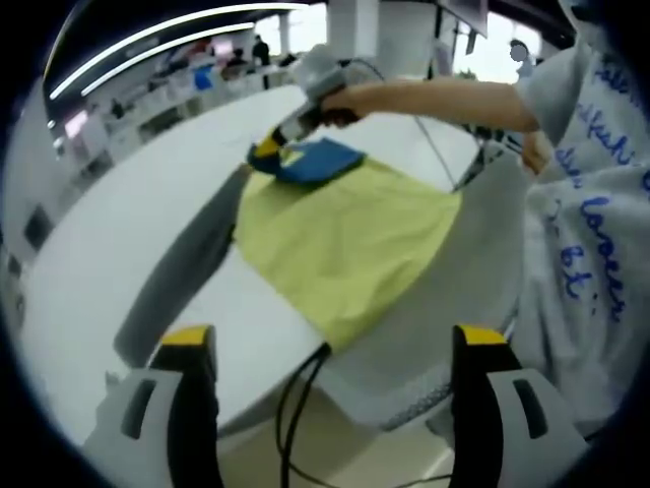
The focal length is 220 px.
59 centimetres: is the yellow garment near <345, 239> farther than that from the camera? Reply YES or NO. NO.
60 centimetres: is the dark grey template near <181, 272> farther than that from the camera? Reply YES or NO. NO.
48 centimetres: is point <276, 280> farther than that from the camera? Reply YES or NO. NO.
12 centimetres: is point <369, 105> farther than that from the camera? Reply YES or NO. YES.
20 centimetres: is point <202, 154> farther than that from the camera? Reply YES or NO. YES.
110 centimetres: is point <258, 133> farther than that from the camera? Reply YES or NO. NO.
